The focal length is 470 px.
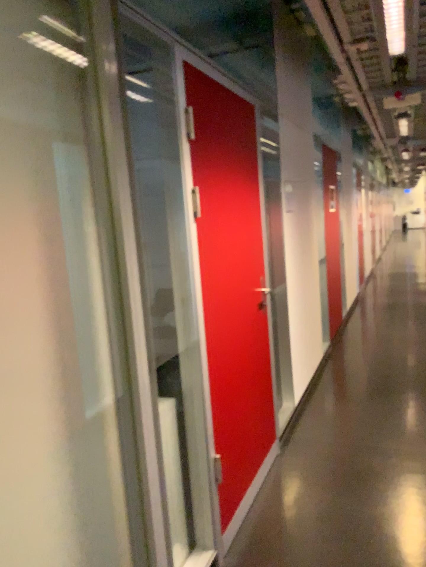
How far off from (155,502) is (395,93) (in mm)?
3289

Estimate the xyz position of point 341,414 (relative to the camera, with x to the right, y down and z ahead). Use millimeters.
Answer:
(934, 988, 3377)

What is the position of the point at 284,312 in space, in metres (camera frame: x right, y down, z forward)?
(0.50, 0.24, 3.26)

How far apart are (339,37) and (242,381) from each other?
5.77 ft

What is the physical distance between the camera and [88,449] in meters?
1.23

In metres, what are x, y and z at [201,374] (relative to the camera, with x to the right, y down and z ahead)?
(-0.04, 0.40, 1.91)

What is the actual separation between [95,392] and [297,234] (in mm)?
2581

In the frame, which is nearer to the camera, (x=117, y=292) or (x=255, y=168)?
(x=117, y=292)

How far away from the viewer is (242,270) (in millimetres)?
2410

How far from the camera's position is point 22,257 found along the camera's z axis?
1026 millimetres

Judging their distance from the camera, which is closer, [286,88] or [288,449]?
[288,449]

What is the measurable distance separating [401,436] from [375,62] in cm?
228

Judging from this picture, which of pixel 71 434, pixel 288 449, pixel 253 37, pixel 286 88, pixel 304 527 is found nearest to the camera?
pixel 71 434

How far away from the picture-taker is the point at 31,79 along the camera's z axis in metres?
1.06

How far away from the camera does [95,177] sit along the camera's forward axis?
1.19 meters

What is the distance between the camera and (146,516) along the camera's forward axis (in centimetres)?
131

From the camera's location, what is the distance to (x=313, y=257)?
4.16 meters

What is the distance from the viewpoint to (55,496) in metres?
1.11

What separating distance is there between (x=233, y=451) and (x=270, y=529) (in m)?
0.41

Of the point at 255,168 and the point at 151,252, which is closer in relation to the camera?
the point at 151,252

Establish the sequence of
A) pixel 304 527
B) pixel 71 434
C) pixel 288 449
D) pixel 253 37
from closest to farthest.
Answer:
pixel 71 434 → pixel 304 527 → pixel 288 449 → pixel 253 37

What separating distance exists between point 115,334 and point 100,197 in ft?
1.19

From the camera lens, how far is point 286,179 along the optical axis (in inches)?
129
